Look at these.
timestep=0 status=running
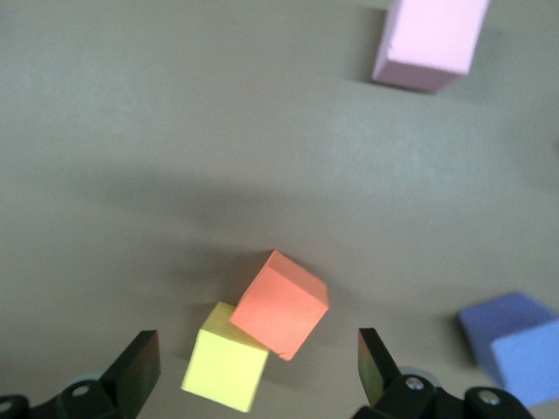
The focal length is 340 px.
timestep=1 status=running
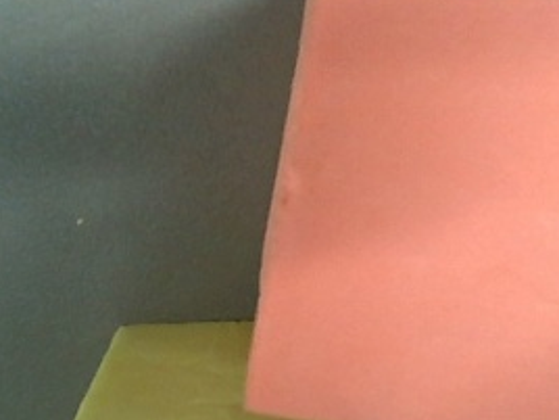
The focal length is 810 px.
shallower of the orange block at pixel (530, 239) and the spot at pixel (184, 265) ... The orange block at pixel (530, 239).
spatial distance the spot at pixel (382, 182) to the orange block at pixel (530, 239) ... 1.9 centimeters.
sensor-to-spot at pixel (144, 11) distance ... 14.7 centimeters.
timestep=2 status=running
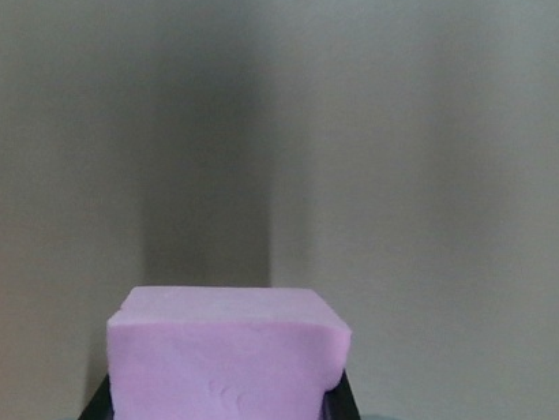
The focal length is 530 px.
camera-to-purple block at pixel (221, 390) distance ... 13.2 centimeters.
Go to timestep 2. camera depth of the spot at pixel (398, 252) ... 28.6 centimeters.
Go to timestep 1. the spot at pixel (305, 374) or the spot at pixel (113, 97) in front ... The spot at pixel (305, 374).
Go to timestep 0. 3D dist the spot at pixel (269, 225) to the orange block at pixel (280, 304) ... 8.3 centimeters.
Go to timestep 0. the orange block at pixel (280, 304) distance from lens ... 27.6 centimeters.
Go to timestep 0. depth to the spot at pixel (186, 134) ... 32.6 centimeters.
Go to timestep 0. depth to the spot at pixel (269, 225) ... 33.0 centimeters.
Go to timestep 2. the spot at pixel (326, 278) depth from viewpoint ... 28.2 centimeters.
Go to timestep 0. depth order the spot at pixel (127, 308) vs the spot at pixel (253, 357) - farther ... The spot at pixel (127, 308).
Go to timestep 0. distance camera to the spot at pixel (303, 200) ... 32.4 centimeters.
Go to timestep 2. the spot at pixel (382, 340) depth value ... 27.8 centimeters.
